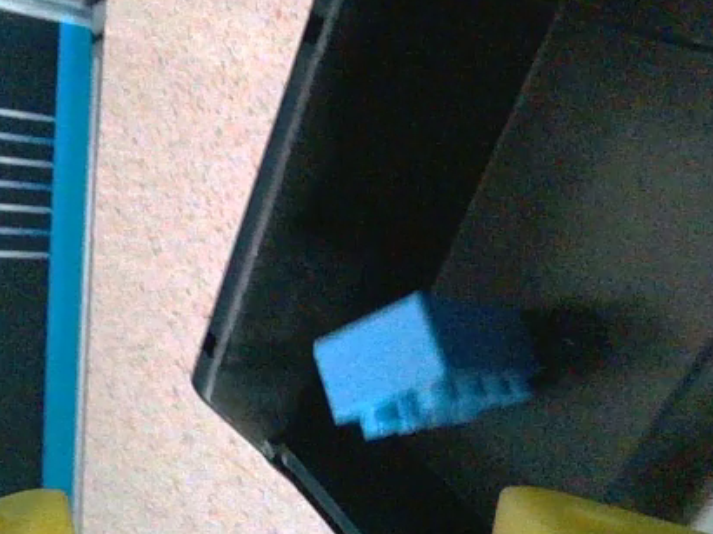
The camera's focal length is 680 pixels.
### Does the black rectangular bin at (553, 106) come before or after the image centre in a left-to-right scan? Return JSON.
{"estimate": "after"}

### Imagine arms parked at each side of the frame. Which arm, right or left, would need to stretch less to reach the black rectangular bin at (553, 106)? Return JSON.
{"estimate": "right"}

